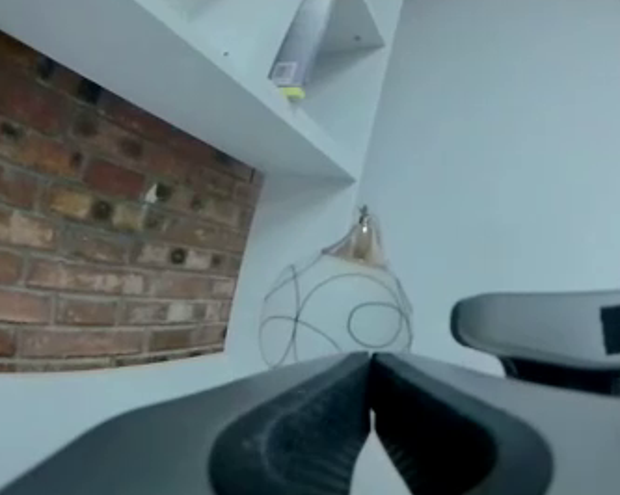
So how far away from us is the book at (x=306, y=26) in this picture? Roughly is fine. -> 31 cm.
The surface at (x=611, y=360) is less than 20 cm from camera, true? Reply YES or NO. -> YES.
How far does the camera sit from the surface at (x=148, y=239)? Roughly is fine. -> 52 cm.
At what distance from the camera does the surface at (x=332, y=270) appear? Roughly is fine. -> 21 cm.
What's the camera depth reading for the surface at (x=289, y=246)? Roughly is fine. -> 58 cm.
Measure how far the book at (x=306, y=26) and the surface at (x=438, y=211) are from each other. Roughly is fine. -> 58 cm.
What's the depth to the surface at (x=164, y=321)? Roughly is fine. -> 58 cm.
